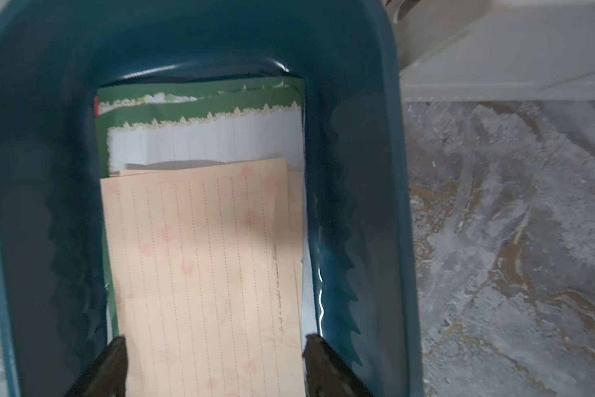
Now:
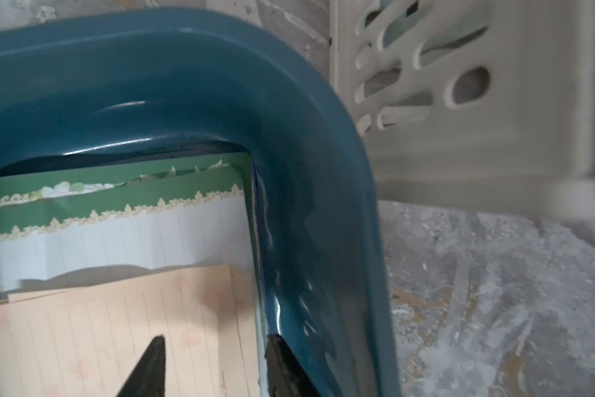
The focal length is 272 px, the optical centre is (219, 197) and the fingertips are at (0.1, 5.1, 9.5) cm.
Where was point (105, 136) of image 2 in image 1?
[192, 55]
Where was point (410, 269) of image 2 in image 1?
[421, 165]
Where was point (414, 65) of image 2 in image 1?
out of view
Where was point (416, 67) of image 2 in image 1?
out of view
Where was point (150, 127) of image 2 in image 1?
[227, 50]
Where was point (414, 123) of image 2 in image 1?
[418, 3]
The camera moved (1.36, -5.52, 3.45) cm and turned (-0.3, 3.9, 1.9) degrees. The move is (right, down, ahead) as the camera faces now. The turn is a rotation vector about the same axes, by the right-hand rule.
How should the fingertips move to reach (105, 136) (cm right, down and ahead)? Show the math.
Match in image 1: (192, 55)
Lens distortion: small, but non-square pixels can throw off triangulation
Depth ≈ 12.1 cm
Right of the camera ≈ -5.1 cm
Down from the camera ≈ -2.5 cm
From the fingertips = (right, down, depth) - fingertips = (-5.1, -2.5, 12.1) - (0.1, 5.1, 9.5) = (-5.2, -7.6, 2.6) cm
Would closing now pinch that exact spot? no
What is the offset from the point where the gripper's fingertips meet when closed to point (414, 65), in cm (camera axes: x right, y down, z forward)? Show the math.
Match in image 1: out of view, so can't triangulate
Depth ≈ 7.8 cm
Right of the camera ≈ 5.7 cm
Down from the camera ≈ -3.5 cm
From the fingertips = (right, down, depth) - fingertips = (5.7, -3.5, 7.8) - (0.1, 5.1, 9.5) = (5.6, -8.6, -1.7) cm
Would closing now pinch that exact spot? no
